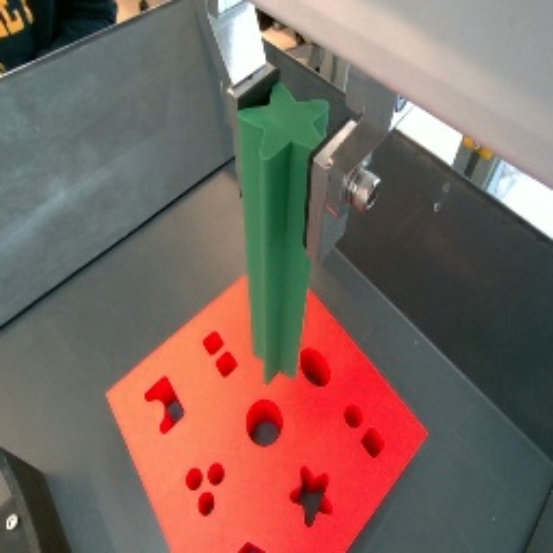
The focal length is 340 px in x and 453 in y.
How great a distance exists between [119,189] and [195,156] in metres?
0.125

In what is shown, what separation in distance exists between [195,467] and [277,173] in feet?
0.853

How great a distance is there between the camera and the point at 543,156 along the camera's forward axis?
2.44 inches

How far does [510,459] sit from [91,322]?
0.514 m

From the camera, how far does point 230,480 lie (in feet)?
1.009

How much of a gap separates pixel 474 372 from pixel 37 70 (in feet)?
2.039

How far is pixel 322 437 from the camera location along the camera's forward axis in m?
0.325

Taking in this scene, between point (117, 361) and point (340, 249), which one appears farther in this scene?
point (340, 249)

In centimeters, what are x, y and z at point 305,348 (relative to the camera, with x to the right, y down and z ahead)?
(3.9, 6.0, 36.9)

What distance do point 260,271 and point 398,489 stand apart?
0.932 ft

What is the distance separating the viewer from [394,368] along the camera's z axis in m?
0.411

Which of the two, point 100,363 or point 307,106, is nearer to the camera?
point 307,106

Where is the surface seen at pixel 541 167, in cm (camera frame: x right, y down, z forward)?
(5.1, -1.5, 6.3)

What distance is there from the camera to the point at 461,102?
2.62 inches

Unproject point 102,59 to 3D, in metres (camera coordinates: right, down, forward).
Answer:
(-0.239, -0.232, 0.475)

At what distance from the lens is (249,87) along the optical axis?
12.7cm

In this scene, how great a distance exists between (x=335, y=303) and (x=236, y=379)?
0.168m

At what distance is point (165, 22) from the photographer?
0.508 m

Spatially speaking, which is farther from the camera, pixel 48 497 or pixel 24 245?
pixel 24 245

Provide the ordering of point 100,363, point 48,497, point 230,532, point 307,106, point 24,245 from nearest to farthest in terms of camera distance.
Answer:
point 307,106
point 230,532
point 48,497
point 100,363
point 24,245

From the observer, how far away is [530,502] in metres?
0.343

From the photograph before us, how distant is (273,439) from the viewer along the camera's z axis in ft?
1.189

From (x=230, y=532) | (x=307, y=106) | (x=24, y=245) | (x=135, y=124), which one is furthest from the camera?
(x=135, y=124)
